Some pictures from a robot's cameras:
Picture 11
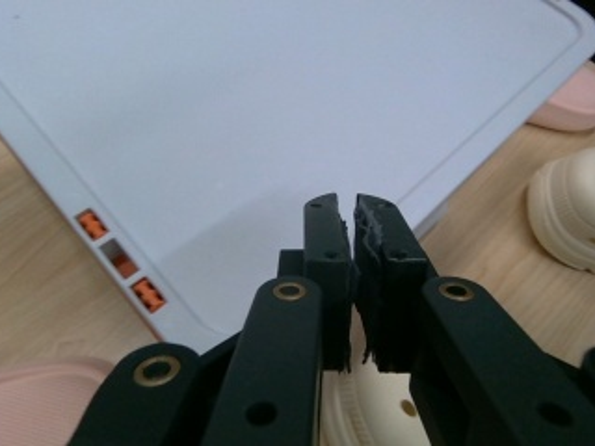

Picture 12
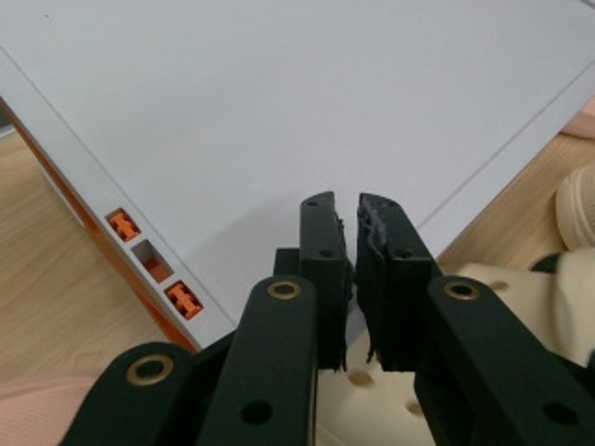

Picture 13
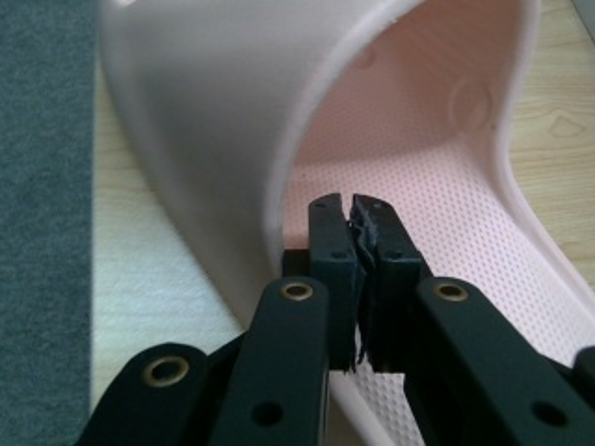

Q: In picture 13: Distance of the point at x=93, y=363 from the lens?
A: ~11.6 cm.
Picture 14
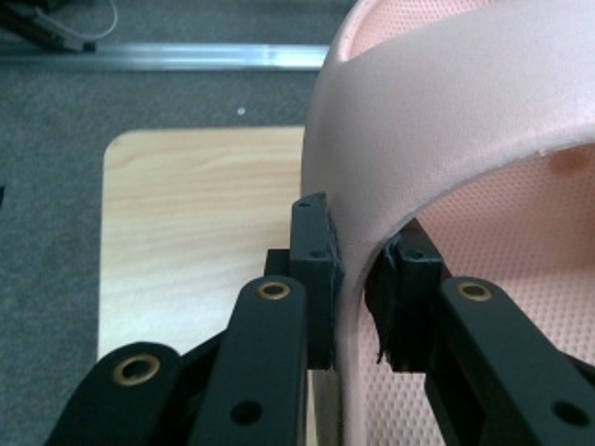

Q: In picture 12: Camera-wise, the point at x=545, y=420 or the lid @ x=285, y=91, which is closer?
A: The point at x=545, y=420.
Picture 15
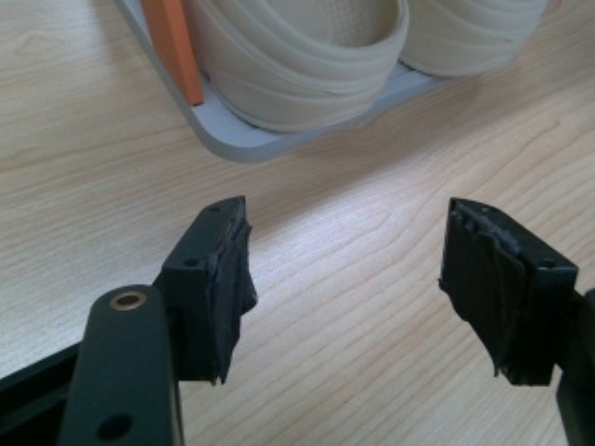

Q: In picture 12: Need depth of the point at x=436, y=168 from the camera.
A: ~13.2 cm.
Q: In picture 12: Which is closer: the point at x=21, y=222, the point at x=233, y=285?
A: The point at x=233, y=285.
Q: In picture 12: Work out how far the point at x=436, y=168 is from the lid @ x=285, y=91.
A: ~5.8 cm.
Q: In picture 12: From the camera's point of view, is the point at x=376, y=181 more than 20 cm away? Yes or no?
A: No.
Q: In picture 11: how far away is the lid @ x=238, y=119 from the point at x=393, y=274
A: ~8.8 cm.
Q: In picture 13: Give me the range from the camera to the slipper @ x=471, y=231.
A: ~15.2 cm.
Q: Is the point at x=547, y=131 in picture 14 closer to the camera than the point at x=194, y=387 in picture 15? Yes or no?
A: Yes.
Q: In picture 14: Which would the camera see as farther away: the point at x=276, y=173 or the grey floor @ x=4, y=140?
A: The grey floor @ x=4, y=140.
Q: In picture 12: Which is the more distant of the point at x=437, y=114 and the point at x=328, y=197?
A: The point at x=437, y=114.
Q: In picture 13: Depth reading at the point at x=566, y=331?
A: ~14.4 cm.
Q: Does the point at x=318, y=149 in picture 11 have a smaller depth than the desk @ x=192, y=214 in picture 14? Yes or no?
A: Yes.
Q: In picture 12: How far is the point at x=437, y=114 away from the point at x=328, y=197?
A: ~7.2 cm.
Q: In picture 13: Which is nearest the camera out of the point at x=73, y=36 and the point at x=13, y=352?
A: The point at x=13, y=352.
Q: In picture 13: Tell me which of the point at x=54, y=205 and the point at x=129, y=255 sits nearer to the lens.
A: The point at x=129, y=255.
